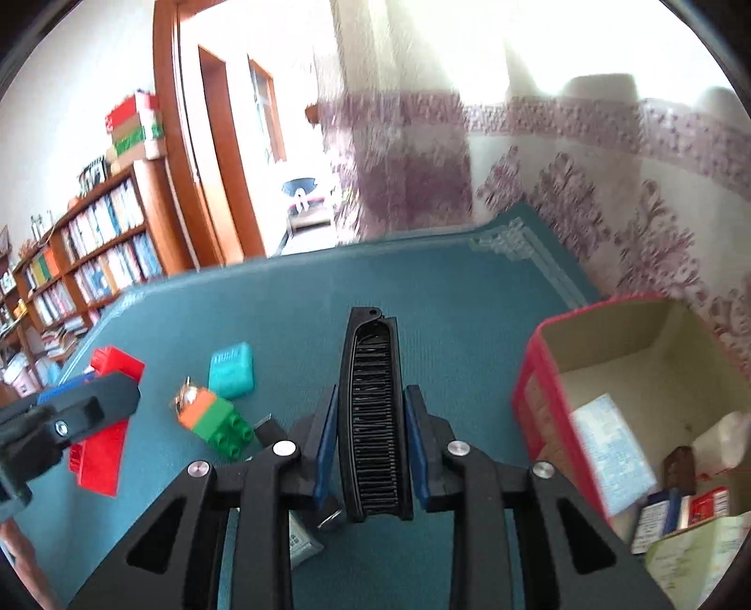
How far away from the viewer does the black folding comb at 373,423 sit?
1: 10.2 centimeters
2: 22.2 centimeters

1: 10.2 centimeters

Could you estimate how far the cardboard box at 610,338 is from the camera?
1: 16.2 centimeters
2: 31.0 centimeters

1: 16.2 centimeters

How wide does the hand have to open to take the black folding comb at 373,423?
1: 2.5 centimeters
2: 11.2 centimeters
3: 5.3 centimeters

1: 2.5 centimeters

